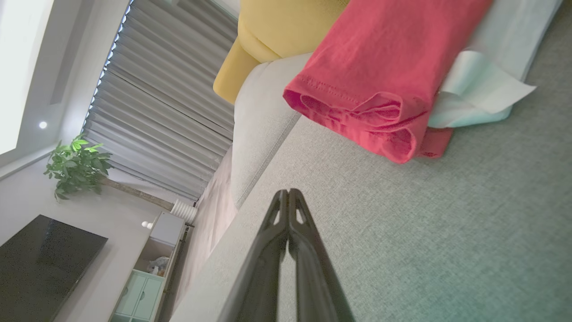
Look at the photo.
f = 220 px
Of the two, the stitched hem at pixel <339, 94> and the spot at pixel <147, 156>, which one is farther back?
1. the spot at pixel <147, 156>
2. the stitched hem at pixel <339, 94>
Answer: 1.
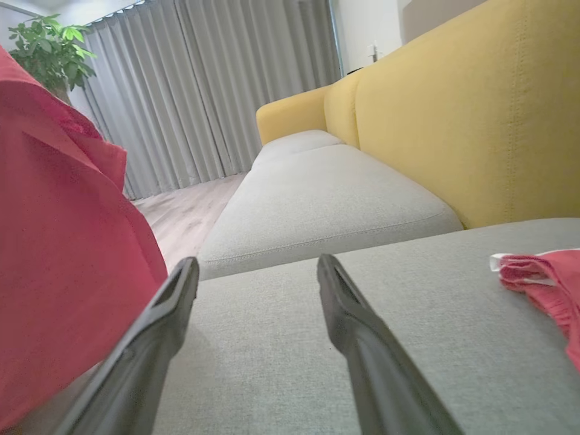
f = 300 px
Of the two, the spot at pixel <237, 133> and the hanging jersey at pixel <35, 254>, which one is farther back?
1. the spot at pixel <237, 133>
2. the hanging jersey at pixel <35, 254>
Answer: 1.
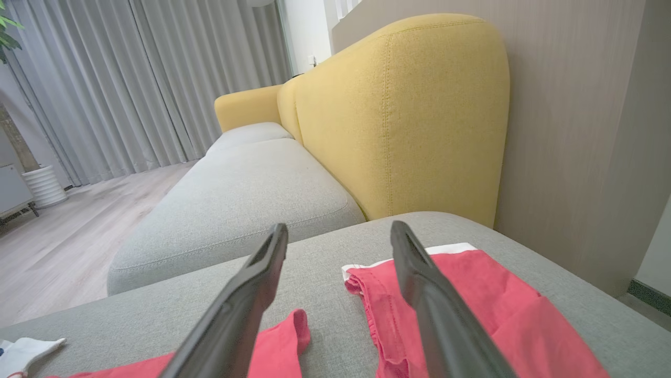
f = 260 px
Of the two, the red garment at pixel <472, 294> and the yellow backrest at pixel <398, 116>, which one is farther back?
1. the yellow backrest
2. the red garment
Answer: 1.
